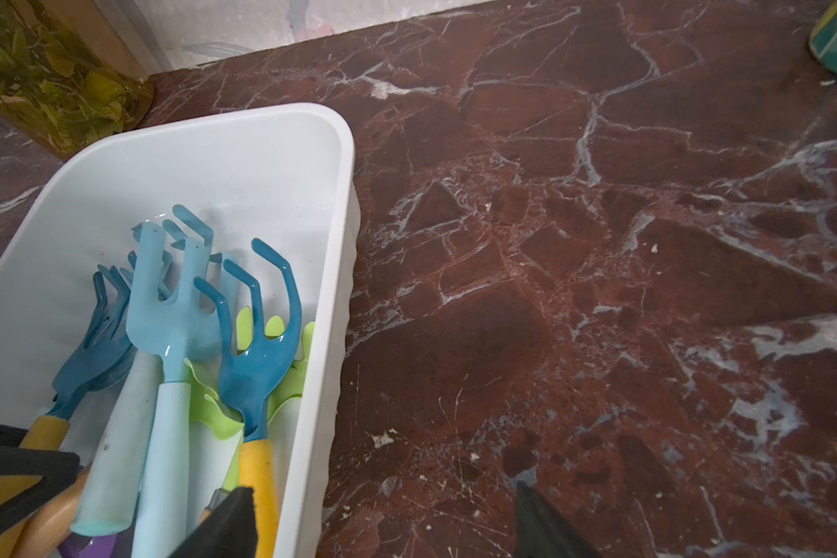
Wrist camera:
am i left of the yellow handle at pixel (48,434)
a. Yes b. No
b
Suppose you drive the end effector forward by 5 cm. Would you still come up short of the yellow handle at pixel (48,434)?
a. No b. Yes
b
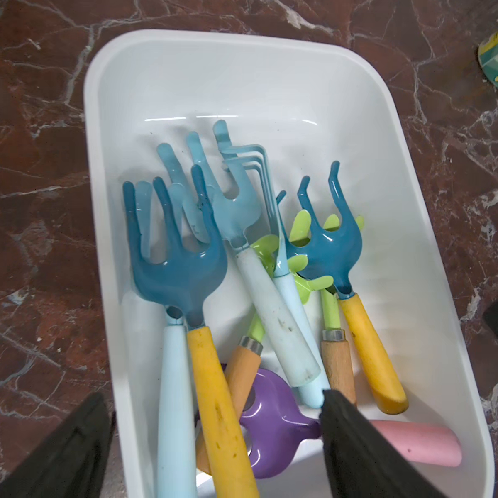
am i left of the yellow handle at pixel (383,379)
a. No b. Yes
b
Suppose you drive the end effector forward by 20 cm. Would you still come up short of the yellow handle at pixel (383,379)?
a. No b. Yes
a
